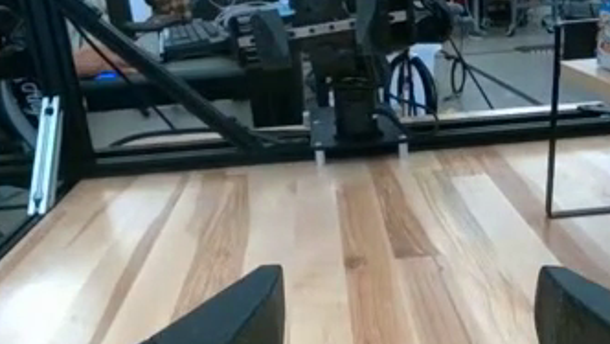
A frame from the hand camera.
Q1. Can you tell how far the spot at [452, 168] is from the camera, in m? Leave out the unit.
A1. 0.698

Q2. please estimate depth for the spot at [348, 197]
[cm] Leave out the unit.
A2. 63.7

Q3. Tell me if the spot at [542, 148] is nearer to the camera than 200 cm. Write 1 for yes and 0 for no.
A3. 1

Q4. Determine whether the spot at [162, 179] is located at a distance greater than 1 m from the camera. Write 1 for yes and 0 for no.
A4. 0

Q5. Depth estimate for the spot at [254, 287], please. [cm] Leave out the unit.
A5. 9.5

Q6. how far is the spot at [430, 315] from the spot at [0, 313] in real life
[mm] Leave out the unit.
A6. 324

